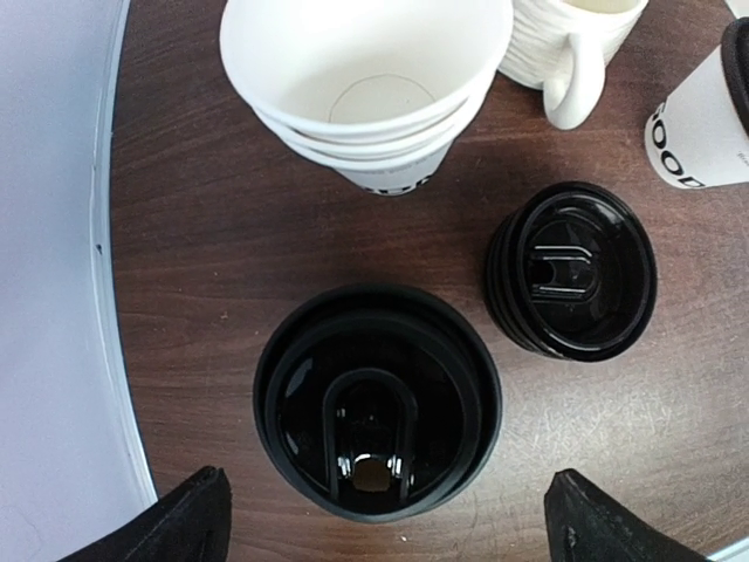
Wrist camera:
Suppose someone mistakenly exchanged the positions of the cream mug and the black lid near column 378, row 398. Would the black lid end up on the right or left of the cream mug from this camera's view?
Right.
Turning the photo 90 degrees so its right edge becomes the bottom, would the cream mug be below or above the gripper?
Below.
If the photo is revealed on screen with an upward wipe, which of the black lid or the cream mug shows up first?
The black lid.
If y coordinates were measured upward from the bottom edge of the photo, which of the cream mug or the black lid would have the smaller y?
The black lid.
